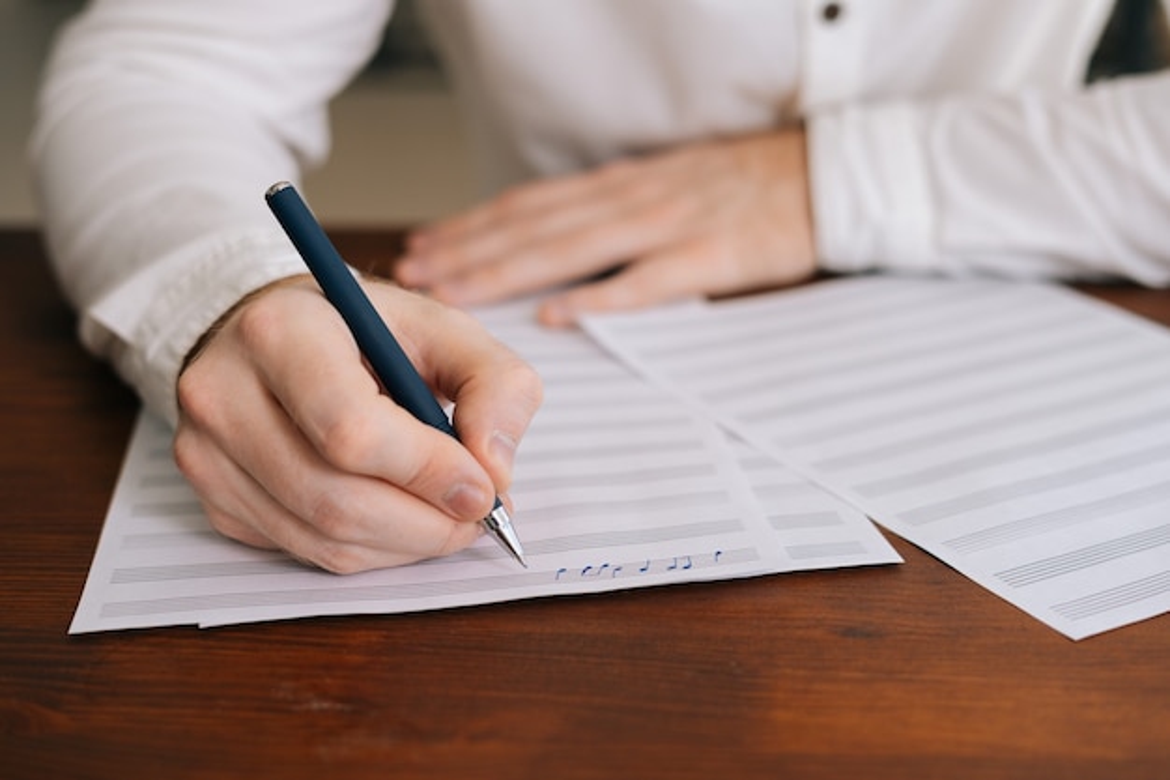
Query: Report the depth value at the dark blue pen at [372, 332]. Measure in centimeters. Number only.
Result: 55.5
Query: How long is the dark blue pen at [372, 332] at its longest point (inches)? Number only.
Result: 5.0
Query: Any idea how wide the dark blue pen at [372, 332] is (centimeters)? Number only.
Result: 0.9
